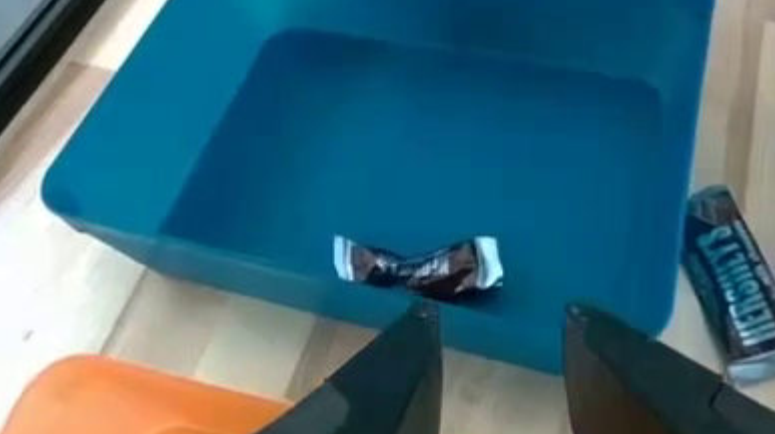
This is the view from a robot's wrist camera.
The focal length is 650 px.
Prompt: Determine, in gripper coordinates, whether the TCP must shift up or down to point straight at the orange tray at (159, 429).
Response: down

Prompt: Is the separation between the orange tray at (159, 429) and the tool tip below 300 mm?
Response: yes

